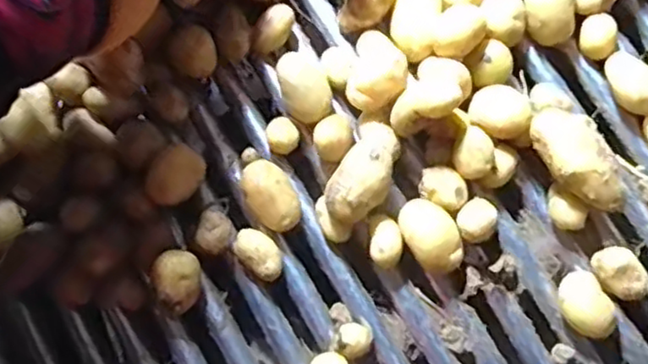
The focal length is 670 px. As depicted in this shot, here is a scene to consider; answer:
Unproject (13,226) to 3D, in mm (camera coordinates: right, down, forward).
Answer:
(-224, 32, 485)

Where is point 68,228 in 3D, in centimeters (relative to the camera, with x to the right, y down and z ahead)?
(-17.7, 3.3, 46.8)

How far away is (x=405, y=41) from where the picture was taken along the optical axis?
50.3 cm

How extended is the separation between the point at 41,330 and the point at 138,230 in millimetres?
102

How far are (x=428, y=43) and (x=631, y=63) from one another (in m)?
0.151

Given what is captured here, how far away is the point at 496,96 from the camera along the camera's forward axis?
1.631 feet

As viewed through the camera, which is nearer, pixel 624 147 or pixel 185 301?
pixel 185 301

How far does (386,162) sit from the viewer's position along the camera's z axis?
18.34 inches

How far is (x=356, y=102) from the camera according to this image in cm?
48.7

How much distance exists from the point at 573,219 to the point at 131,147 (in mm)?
320

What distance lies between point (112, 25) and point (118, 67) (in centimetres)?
9.2

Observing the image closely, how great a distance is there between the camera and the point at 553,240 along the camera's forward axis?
19.56 inches

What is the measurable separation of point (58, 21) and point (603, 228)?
39.2cm

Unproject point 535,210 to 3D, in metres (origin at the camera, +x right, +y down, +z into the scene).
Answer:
(0.158, 0.021, 0.503)

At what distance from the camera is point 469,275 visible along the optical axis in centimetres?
48.6

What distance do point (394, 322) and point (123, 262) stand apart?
0.653 feet

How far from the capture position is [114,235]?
47.4 centimetres

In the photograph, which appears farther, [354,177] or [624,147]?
[624,147]

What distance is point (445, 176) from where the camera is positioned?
48.1cm

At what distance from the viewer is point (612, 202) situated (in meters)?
0.460
